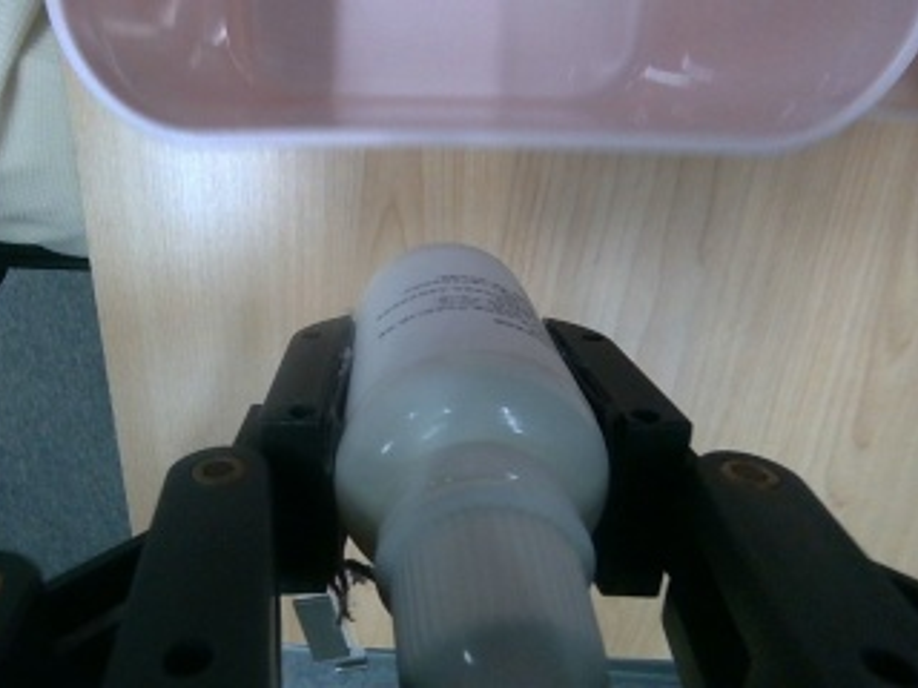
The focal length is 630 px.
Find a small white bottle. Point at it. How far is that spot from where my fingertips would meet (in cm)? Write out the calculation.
Where the fingertips would meet: at (432, 379), depth ≈ 11.2 cm
Small white bottle: at (471, 474), depth ≈ 6.4 cm
Ahead = object depth - fingertip depth = 6.4 - 11.2 = -4.8 cm
Right of the fingertips ≈ 0.0 cm
Down from the fingertips ≈ 0.7 cm
Distance = sqrt(ahead^2 + right^2 + down^2) = sqrt((-4.8)^2 + 0.0^2 + 0.7^2) = 4.9 cm
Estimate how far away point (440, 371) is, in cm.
7.2
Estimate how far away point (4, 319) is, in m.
0.91
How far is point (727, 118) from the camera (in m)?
0.23
